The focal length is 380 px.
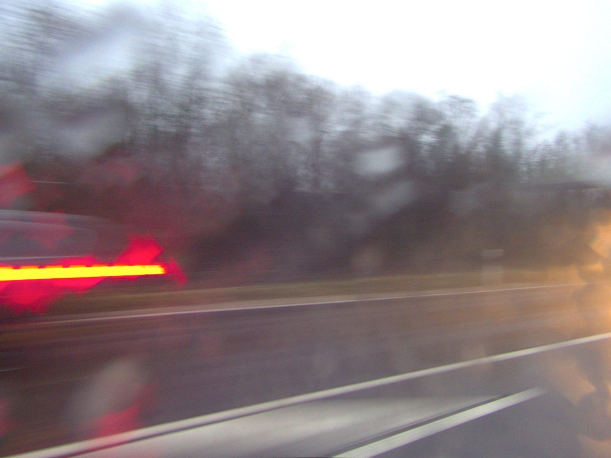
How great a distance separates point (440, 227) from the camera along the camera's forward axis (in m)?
21.5

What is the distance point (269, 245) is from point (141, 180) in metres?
5.82

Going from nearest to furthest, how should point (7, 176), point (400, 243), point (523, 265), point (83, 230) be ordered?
point (83, 230) → point (7, 176) → point (523, 265) → point (400, 243)

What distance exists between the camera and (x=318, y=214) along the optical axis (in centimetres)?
1940

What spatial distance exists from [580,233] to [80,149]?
2471cm

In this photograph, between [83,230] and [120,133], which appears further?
[120,133]

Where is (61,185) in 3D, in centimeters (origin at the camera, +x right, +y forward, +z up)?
(-765, 1197, 130)

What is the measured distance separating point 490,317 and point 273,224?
26.2 feet

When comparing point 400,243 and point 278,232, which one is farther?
point 400,243

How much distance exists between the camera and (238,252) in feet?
44.3

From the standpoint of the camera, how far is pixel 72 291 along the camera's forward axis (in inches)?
142

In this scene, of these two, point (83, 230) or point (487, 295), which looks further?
point (487, 295)

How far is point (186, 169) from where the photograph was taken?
13.5m

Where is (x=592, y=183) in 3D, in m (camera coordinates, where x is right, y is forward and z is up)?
(18.51, 23.85, 2.81)

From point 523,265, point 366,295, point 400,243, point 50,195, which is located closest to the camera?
point 366,295

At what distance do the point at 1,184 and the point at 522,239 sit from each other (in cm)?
2372

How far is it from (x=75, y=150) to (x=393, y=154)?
12.7m

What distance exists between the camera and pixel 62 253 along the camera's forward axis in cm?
369

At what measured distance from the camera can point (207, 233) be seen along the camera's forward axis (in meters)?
12.9

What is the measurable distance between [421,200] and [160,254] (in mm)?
21962

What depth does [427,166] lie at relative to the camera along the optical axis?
2242 centimetres

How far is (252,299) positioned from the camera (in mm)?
8333

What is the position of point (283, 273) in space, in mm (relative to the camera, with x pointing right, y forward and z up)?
(-790, 13268, -1509)
